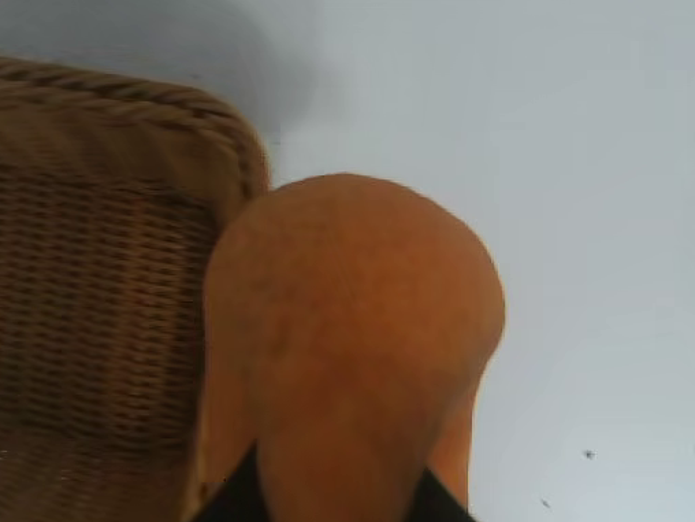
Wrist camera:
Give a pixel on the basket, and its distance along the optical axis in cm. Answer "not visible" if you can't see it.
(64, 176), 32.5 cm

Guess how far pixel (610, 437) is from the lens. Tell me briefly.
The depth is 31.9 cm.

Point to the table. Answer "not visible" if you can't see it.
(598, 163)

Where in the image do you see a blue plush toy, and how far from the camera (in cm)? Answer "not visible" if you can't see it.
not visible

what's the real distance pixel (18, 393) to pixel (96, 311)
Tell me briefly.
Somewhere around 5.4 cm.

